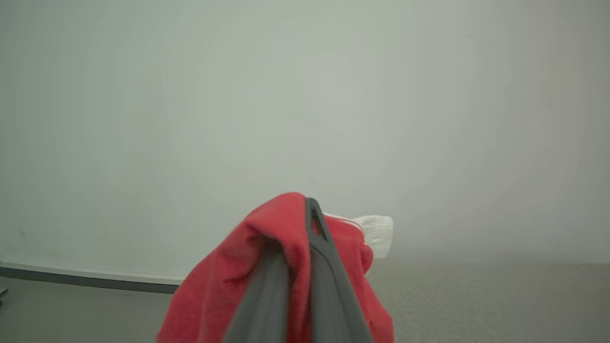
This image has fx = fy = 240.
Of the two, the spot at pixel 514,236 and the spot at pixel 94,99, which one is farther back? The spot at pixel 514,236
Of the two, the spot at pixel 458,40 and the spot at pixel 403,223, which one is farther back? The spot at pixel 403,223
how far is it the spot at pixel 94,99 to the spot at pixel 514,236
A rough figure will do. 1298 millimetres
